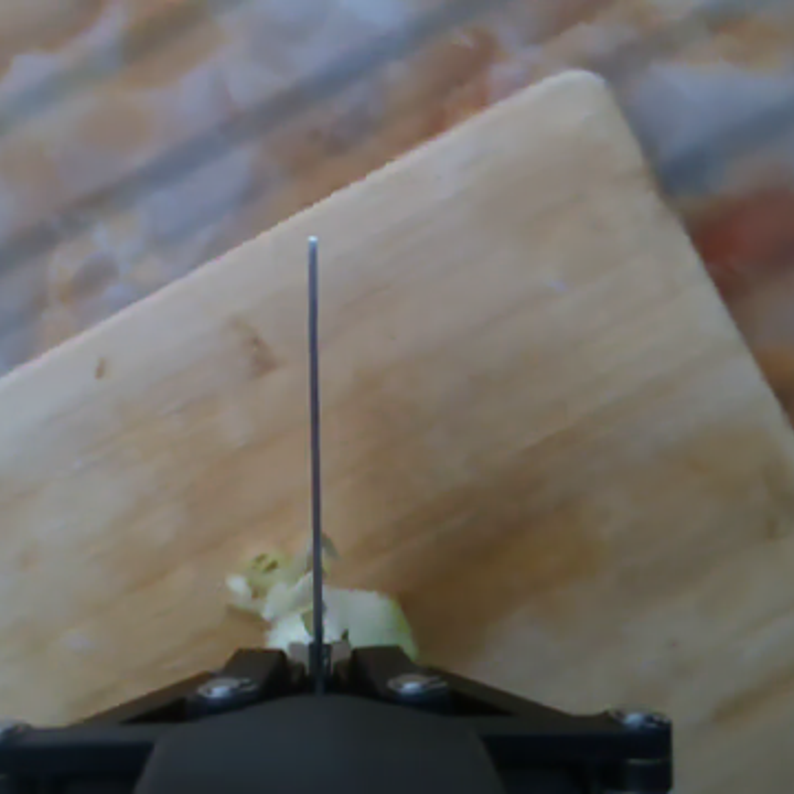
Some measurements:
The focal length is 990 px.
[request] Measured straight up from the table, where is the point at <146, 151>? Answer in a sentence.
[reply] Its height is 0.0cm.
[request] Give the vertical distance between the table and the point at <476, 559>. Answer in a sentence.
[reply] It's 1.7cm up.
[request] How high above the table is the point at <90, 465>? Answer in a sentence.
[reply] Its height is 1.8cm.
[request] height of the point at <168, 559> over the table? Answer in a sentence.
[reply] It's 1.7cm up.
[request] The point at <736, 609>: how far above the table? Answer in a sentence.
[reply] It's 1.7cm up.
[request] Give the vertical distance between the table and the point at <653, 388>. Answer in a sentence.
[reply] Its height is 1.8cm.
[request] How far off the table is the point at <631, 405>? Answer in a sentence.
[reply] It's 1.8cm up.
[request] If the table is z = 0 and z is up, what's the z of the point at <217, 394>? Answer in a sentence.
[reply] It's 1.8cm up.
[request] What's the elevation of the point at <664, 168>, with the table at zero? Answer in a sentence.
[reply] It's 0.0cm up.
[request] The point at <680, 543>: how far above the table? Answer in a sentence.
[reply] Its height is 1.7cm.
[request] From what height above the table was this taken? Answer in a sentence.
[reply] The camera is at 32.4cm.
